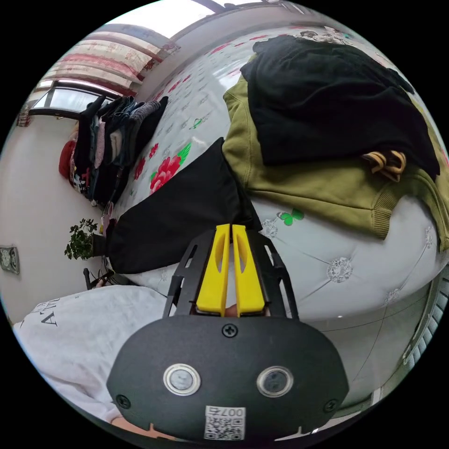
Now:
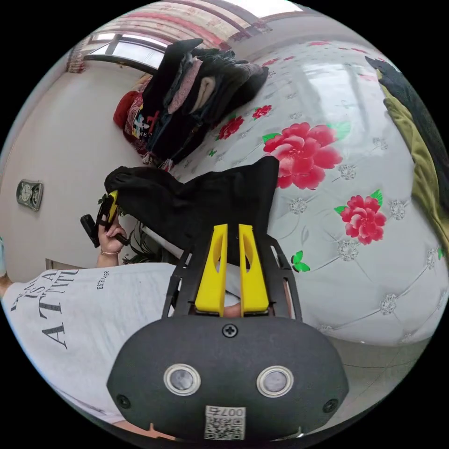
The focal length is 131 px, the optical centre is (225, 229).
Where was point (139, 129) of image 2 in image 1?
[78, 186]
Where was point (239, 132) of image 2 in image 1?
[143, 172]
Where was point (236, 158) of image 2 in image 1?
[140, 196]
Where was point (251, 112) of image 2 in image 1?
[148, 152]
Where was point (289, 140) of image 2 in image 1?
[160, 176]
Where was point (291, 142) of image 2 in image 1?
[160, 178]
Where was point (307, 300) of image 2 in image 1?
hidden
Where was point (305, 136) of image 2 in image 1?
[166, 170]
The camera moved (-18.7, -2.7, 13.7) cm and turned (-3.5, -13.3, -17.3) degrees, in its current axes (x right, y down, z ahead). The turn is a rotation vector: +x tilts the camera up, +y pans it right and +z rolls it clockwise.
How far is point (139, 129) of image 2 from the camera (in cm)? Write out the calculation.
Match in image 1: (78, 186)
Lens distortion: too large to triangulate
Estimated depth ≈ 41.9 cm
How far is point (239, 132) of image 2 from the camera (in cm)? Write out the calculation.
Match in image 1: (143, 172)
Lens distortion: too large to triangulate
Estimated depth ≈ 34.8 cm
